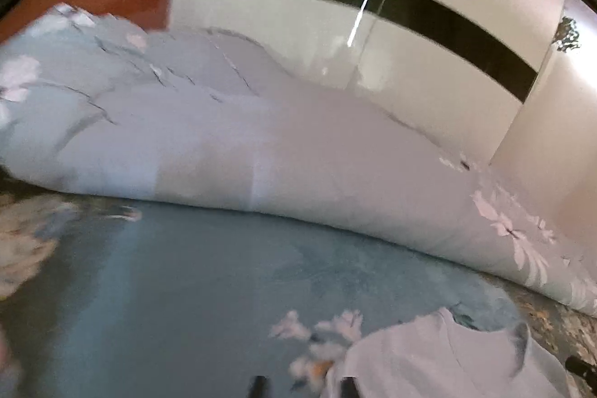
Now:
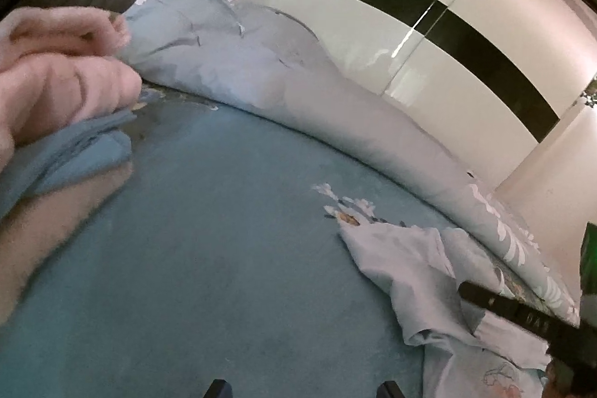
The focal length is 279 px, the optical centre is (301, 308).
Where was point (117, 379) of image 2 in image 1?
out of view
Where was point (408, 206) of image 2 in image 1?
[406, 279]
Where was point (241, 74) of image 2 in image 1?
[159, 154]
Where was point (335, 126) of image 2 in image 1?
[291, 193]
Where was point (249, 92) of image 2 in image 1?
[172, 178]
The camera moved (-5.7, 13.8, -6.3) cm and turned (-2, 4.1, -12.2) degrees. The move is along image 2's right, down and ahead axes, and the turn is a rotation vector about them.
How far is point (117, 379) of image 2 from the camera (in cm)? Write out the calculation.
Same point in image 1: out of view, so can't triangulate
Depth ≈ 11.2 cm
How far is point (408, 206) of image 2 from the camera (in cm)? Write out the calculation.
Same point in image 1: (406, 279)
Lens distortion: too large to triangulate
Depth ≈ 39.1 cm
